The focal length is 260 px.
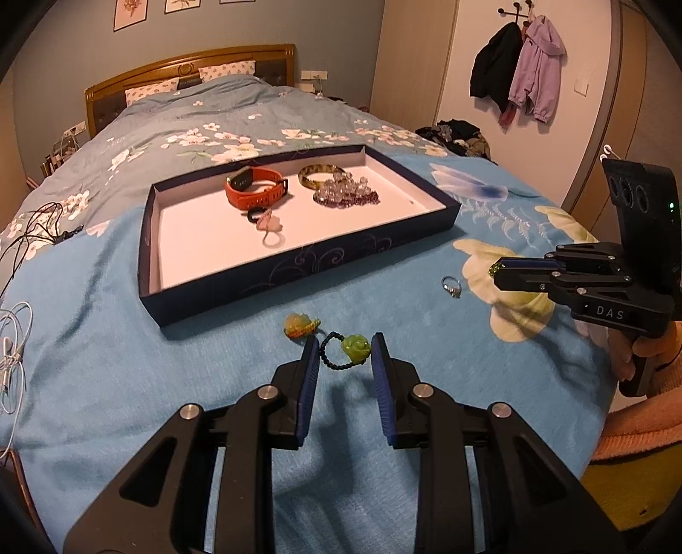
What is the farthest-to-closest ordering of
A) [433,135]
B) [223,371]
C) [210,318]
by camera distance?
[433,135], [210,318], [223,371]

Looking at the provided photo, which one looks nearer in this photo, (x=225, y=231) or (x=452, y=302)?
(x=452, y=302)

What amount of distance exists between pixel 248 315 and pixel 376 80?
2782 millimetres

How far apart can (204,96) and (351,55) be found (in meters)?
1.467

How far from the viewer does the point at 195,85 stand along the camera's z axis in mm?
1338

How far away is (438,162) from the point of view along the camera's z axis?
43.4cm

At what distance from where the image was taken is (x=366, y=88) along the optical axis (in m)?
2.178

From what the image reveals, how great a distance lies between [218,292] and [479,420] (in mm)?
161

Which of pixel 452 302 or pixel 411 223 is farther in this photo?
pixel 411 223

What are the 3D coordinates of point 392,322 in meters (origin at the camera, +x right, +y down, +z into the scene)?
(0.034, 0.033, 0.178)

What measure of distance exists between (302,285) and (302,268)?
13mm

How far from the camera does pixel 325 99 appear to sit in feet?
4.085

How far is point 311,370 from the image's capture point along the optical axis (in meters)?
0.099

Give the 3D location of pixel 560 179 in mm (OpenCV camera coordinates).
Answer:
(1274, -561, 1071)

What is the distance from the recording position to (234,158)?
1.575 feet

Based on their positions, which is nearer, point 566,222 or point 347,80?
point 566,222

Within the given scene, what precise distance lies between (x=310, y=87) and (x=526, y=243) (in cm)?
242.2

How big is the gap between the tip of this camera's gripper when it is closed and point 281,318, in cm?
5.8

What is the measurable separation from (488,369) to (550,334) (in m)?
0.089

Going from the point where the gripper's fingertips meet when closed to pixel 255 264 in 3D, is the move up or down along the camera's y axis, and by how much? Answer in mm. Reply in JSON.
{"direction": "up", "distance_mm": 42}

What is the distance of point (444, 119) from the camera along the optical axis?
1669 mm

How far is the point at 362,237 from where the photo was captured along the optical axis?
0.201m

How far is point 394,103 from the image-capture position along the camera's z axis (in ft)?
6.663

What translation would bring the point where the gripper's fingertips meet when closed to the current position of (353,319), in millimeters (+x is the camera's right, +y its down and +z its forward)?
(7, -5, 46)

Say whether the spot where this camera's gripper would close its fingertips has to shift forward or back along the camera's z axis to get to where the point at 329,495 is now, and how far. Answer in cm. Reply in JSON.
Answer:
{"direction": "back", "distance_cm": 3.5}

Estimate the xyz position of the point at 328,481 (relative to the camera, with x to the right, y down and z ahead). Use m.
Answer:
(-0.008, 0.103, 0.101)

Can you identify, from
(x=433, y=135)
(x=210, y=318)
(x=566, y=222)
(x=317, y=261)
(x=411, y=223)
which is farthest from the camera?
(x=433, y=135)
